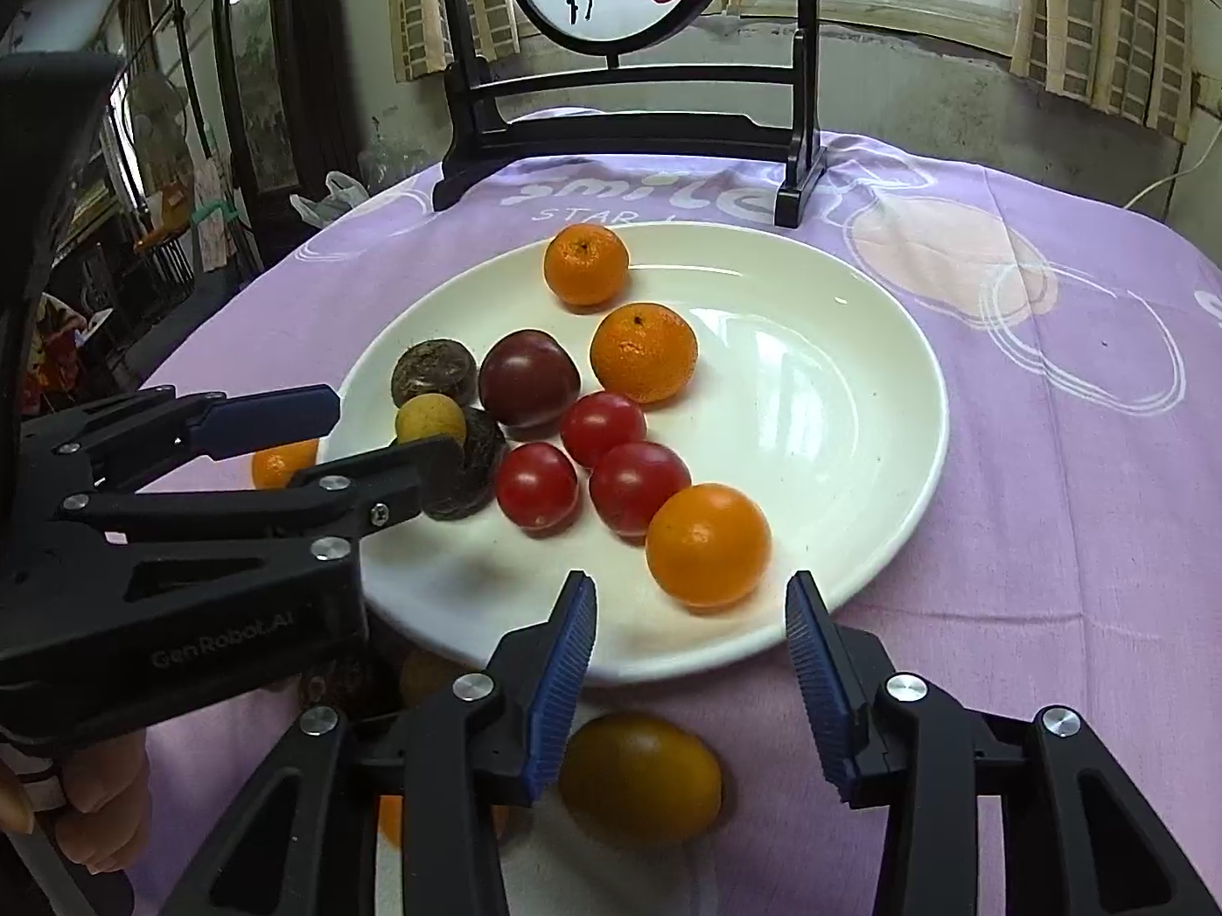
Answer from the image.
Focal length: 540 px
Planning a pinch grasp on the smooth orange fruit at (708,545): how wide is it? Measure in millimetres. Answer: ~36 mm
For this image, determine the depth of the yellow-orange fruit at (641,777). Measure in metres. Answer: ~0.108 m
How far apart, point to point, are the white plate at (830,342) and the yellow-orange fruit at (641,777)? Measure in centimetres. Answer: ~19.9 cm
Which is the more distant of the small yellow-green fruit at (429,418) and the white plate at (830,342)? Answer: the white plate
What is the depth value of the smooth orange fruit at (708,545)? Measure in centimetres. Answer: ~14.3 cm
